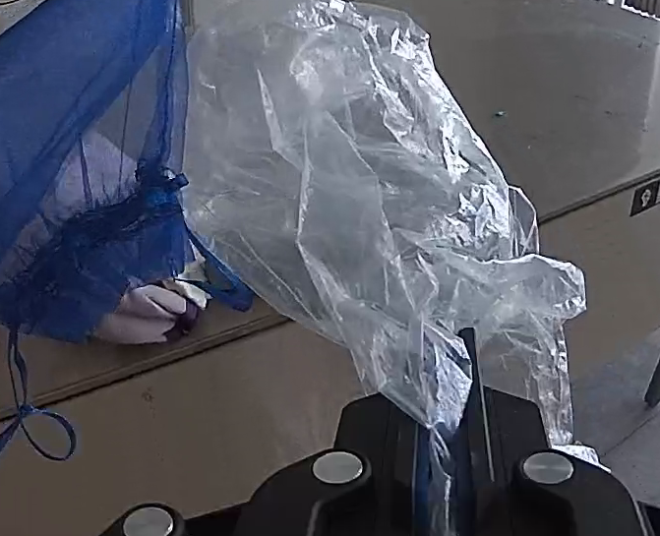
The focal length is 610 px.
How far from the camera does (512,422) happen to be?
91mm

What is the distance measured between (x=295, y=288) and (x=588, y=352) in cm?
53.1

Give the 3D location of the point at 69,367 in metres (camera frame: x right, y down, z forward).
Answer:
(-0.159, 0.062, 0.338)

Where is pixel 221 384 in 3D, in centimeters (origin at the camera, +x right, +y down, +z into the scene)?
(-7.0, 7.3, 37.4)

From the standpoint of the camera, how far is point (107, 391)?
340mm

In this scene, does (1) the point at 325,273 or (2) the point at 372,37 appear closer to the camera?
(1) the point at 325,273

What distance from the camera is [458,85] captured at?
0.593 meters

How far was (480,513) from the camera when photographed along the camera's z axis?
75 millimetres

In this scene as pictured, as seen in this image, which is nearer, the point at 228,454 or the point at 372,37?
the point at 372,37

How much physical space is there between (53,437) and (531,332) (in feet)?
1.078

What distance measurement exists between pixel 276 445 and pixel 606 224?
0.310 m

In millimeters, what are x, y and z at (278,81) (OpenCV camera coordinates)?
(-12, -40, 127)

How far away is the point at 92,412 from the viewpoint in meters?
0.343

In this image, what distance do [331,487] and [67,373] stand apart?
303 mm

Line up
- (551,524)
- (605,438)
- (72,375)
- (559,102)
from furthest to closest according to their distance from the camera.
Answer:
(605,438), (559,102), (72,375), (551,524)

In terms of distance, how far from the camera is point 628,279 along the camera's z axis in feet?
1.693

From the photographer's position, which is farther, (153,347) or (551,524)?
(153,347)

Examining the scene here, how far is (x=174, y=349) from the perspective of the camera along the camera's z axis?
0.344 m

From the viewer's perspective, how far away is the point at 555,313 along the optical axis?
113 mm

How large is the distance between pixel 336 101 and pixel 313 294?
43 millimetres

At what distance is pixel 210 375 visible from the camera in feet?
1.195

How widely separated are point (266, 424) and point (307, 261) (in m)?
0.329

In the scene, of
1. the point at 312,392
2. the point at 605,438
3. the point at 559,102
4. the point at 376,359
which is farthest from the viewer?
the point at 605,438
